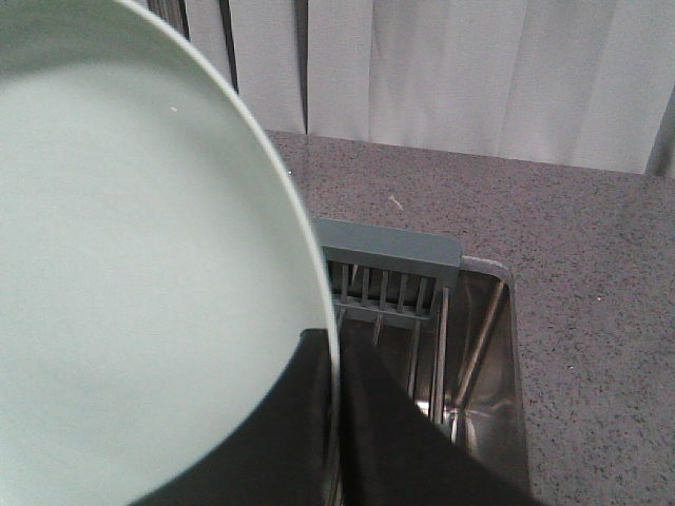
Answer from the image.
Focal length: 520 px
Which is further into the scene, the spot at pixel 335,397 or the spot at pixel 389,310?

The spot at pixel 389,310

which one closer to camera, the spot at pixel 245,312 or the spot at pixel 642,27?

The spot at pixel 245,312

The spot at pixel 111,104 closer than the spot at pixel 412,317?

Yes

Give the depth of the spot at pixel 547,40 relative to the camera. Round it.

Around 49 centimetres

